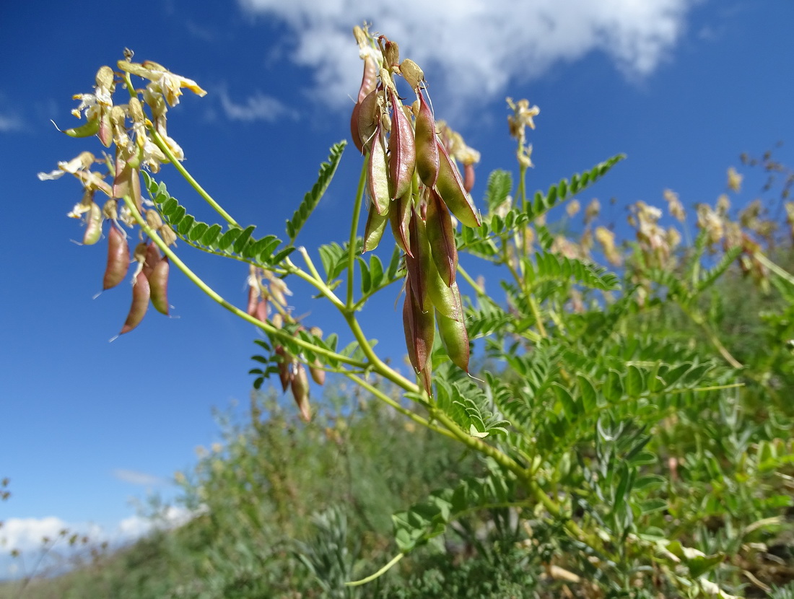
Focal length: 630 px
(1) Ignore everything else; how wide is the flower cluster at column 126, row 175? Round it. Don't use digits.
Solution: four centimetres
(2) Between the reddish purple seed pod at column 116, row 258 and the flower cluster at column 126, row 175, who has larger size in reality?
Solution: the flower cluster
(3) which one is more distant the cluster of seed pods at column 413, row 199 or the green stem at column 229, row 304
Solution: the green stem
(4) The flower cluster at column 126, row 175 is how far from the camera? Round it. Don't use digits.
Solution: eighteen centimetres
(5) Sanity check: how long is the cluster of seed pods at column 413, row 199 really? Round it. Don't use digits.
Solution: eight centimetres
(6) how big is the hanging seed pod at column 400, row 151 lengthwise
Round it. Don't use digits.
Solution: two centimetres
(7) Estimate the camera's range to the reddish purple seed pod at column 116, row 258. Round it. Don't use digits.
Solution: nineteen centimetres
